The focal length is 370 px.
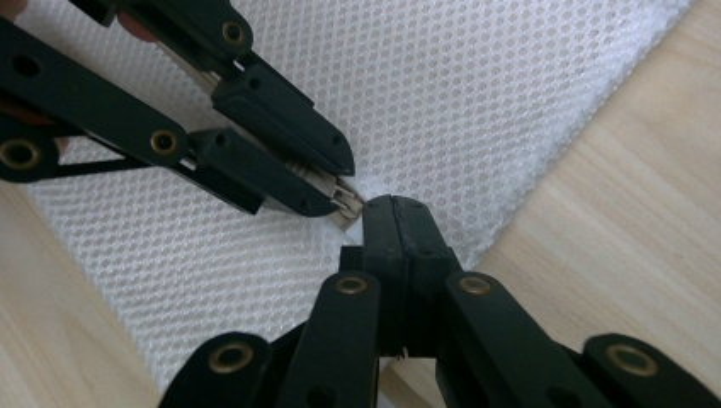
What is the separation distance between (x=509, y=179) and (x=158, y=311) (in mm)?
122

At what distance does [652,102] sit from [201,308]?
0.159m

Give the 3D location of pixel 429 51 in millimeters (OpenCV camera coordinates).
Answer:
(24, -53, 129)

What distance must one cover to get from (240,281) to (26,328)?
0.261 ft

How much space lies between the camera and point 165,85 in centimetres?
14.1

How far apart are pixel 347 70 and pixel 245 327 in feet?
0.302

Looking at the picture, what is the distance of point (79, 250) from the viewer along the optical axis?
0.131m

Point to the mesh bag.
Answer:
(475,94)

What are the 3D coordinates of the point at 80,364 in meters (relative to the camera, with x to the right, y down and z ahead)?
(-0.093, 0.054, 0.123)

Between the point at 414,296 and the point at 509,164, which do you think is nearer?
the point at 414,296

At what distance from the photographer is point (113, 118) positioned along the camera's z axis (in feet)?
0.223

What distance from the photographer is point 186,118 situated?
136mm

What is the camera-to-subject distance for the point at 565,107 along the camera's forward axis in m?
0.118

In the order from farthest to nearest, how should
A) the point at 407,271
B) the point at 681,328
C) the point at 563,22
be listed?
the point at 563,22, the point at 681,328, the point at 407,271

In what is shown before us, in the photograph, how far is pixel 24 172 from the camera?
66mm

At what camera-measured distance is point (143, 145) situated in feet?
0.236

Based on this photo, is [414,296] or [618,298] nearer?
[414,296]

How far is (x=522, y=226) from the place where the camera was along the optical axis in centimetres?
11.3
